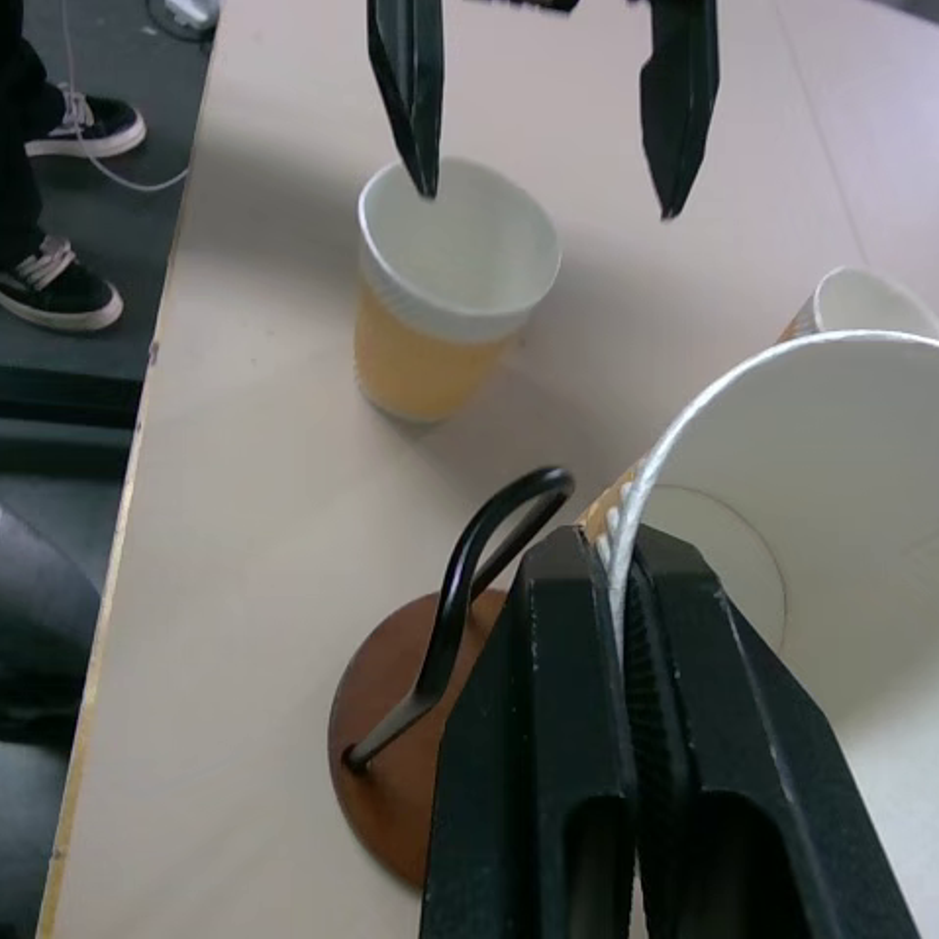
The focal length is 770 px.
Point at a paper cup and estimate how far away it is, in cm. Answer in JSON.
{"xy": [457, 267], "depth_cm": 30.9}
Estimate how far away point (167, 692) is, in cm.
25.2
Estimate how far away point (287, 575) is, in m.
0.28
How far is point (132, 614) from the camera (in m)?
0.26
